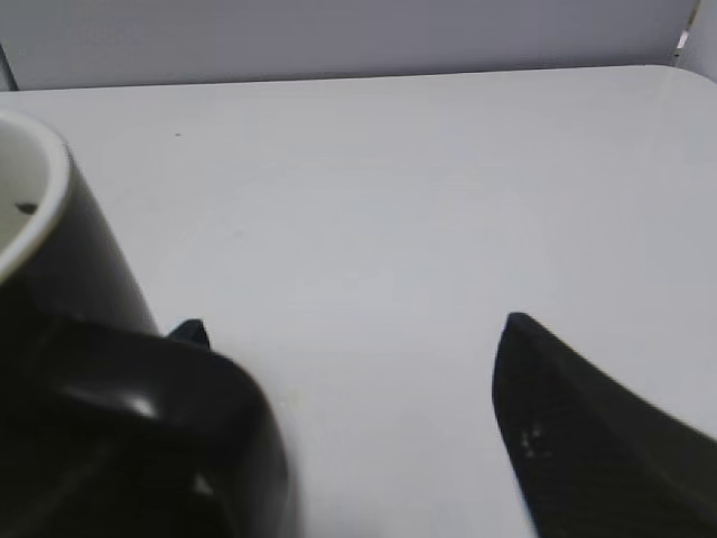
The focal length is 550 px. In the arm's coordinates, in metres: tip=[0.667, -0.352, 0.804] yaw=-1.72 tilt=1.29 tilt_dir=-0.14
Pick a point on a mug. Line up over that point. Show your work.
Mug: at (45, 258)
Where the gripper would land: (358, 439)
Gap right in the picture ≈ -0.041 m
Gap up in the picture ≈ -0.018 m (measured parallel to the ground, though from here the point appears above the landing spot)
Picture right, in the arm's axes = (cos(yaw), sin(yaw)) = (cos(-1.72), sin(-1.72)) = (-0.149, -0.989)
Picture up, in the arm's axes = (-sin(yaw), cos(yaw)) = (0.989, -0.149)
Move = gap right × picture right + gap up × picture up = -0.041 × (-0.149, -0.989) + (-0.018) × (0.989, -0.149) = (-0.012, 0.043) m
New position = tip + move = (0.667, -0.352) + (-0.012, 0.043) = (0.655, -0.309) m
Length of the move = √((-0.012)² + 0.043²) = 0.045 m
Lined up already (within 0.02 m)? 0.045 ≥ 0.02, so no
